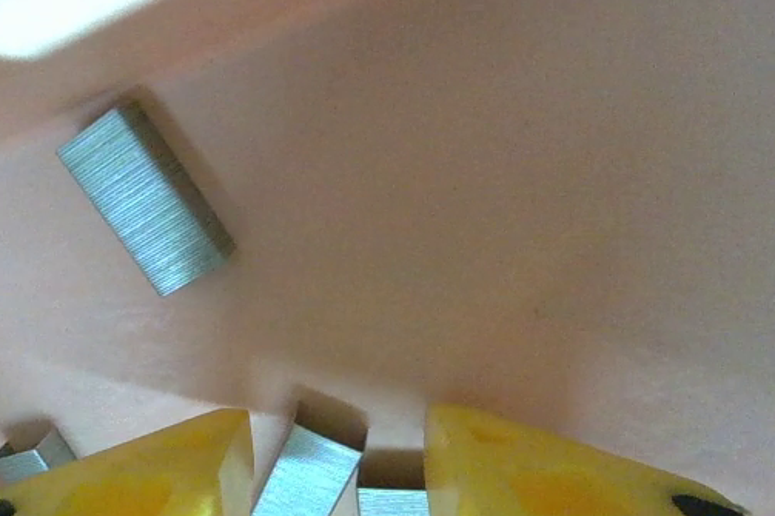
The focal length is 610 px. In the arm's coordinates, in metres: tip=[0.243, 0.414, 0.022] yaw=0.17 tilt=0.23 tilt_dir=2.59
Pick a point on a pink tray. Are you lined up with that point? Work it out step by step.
Pink tray: at (570, 148)
Spot straight below the gripper: (342, 416)
Error right in the picture ≈ 0.031 m
Error up in the picture ≈ 0.044 m
Picture right, in the arm's axes = (cos(yaw), sin(yaw)) = (cos(0.17), sin(0.17)) = (0.986, 0.169)
Picture up, in the arm's axes = (-sin(yaw), cos(yaw)) = (-0.169, 0.986)
Move = error right × picture right + error up × picture up = 0.031 × (0.986, 0.169) + 0.044 × (-0.169, 0.986) = (0.023, 0.049) m
Target = tip + move = (0.243, 0.414) + (0.023, 0.049) = (0.266, 0.463) m
Length of the move = √(0.023² + 0.049²) = 0.054 m
Lined up (within 0.02 m)? 0.054 ≥ 0.02, so no
